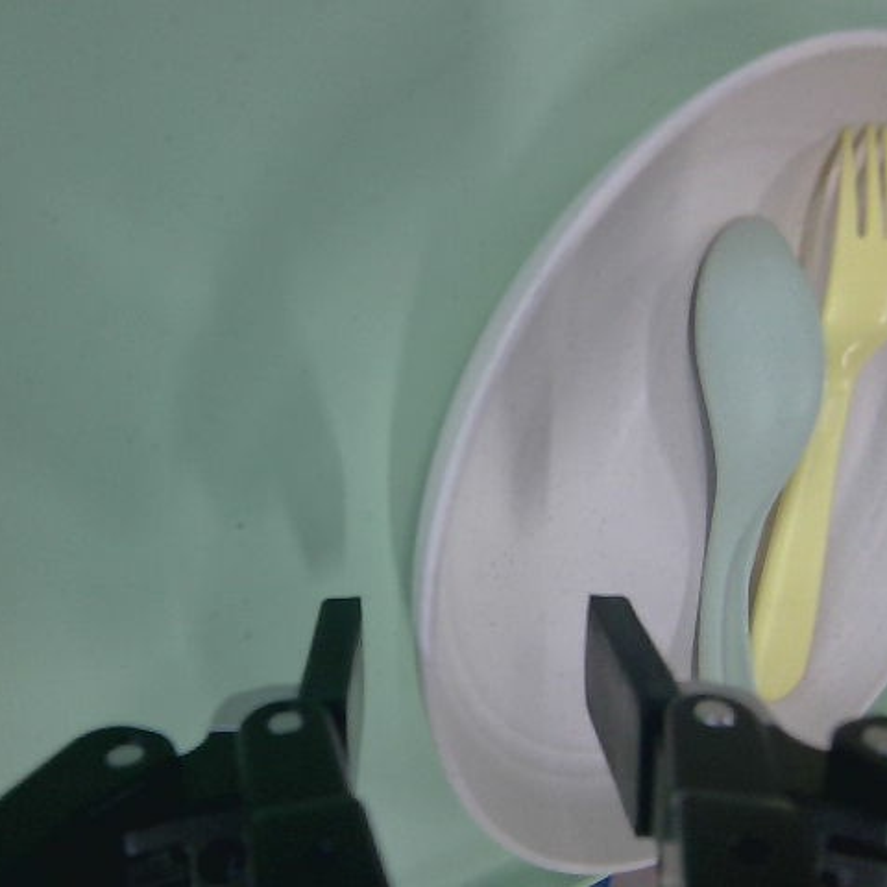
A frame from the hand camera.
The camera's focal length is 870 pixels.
What's the distance between the gripper's fingertips and the plate near [568, 494]? (in centimetres)
Answer:
5.5
Operator question: is the fork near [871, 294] to the gripper's left in this view? (yes/no)
Answer:
no
To line the tool tip up with the fork, do you move up or down in the image?
Answer:
up
